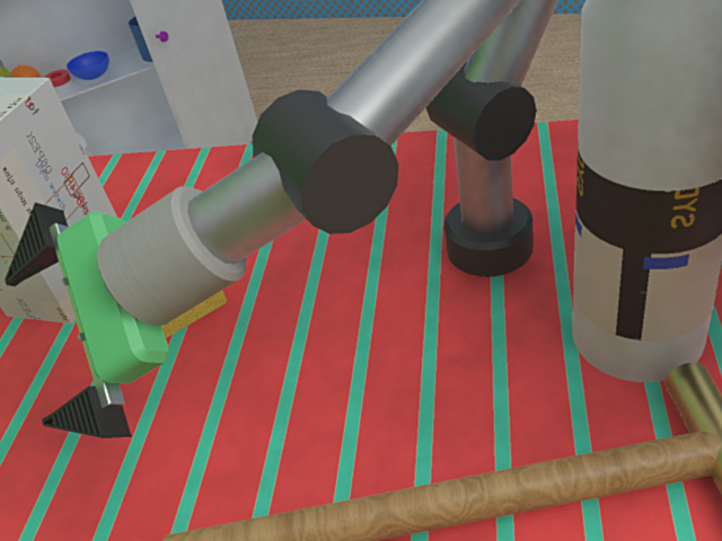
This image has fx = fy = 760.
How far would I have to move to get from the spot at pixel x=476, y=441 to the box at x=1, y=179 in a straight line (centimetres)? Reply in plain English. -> Straight-line distance, the spot at pixel x=476, y=441 to the box at x=1, y=179: 37.0 centimetres.
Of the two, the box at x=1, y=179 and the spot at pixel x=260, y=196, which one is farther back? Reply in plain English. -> Of the box at x=1, y=179 and the spot at pixel x=260, y=196, the camera is farther from the box at x=1, y=179.
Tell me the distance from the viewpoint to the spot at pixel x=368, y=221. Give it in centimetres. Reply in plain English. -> The z-distance from the camera to the spot at pixel x=368, y=221 is 37.2 centimetres.
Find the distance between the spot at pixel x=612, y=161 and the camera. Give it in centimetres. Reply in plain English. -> From the viewpoint of this photo, the spot at pixel x=612, y=161 is 38.6 centimetres away.
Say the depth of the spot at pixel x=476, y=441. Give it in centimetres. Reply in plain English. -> The scene depth at the spot at pixel x=476, y=441 is 47.2 centimetres.
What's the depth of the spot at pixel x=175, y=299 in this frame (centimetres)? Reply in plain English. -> The spot at pixel x=175, y=299 lies at roughly 38.8 centimetres from the camera.
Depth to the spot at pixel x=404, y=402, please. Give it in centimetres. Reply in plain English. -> The z-distance from the camera to the spot at pixel x=404, y=402 is 50.4 centimetres.
